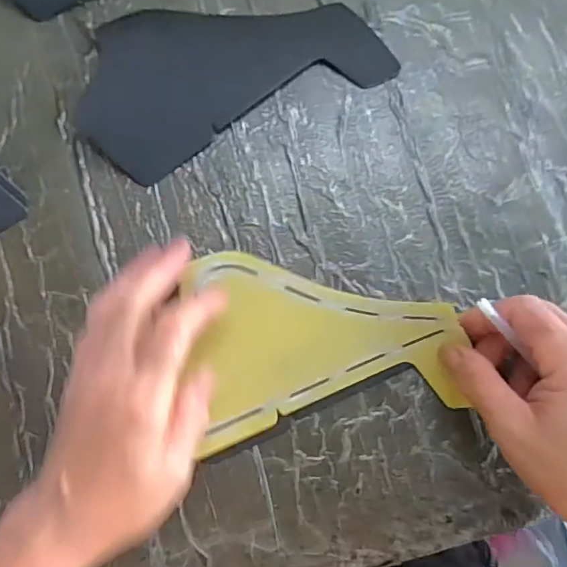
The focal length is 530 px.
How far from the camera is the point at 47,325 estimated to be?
1.035 feet

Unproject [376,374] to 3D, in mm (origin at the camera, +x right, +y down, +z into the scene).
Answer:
(54, 54, 312)

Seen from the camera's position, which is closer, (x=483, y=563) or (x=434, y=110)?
(x=434, y=110)

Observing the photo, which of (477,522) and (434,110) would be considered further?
(434,110)

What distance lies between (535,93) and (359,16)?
12.0cm

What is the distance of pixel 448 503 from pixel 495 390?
0.079 metres

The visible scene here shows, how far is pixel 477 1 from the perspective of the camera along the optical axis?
1.165 feet

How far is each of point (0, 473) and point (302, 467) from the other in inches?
7.11

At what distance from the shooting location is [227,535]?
293 millimetres

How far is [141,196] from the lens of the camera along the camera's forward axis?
0.332m

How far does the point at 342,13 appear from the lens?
35.2cm

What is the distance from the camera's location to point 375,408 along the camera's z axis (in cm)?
31.0

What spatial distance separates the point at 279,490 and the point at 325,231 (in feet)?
0.519

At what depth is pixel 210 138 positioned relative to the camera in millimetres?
339

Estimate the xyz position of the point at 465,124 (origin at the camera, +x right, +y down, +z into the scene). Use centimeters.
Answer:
(11.1, -9.7, 34.0)

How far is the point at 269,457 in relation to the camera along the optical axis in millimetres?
304

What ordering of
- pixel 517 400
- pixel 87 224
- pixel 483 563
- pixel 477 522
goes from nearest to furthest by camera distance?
pixel 517 400 < pixel 477 522 < pixel 87 224 < pixel 483 563

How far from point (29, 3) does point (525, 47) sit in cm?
31.7

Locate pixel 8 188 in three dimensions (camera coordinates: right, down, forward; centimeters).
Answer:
(-17.2, -5.8, 32.1)

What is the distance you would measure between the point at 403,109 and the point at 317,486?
0.775ft

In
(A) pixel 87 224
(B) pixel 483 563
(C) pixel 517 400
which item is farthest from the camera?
(B) pixel 483 563

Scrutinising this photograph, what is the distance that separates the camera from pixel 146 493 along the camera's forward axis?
238 mm
